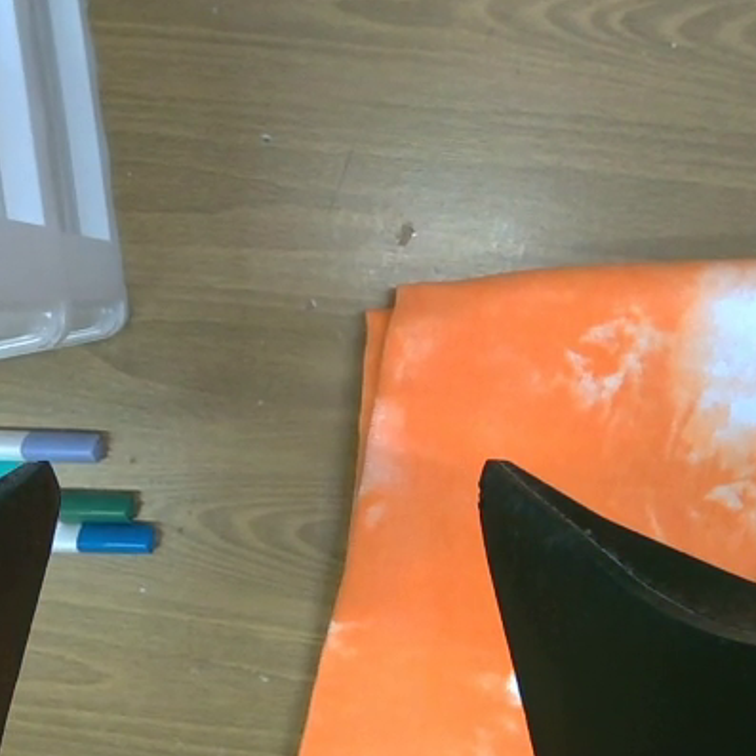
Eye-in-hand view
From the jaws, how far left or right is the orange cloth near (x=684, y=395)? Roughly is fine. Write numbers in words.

right fourteen centimetres

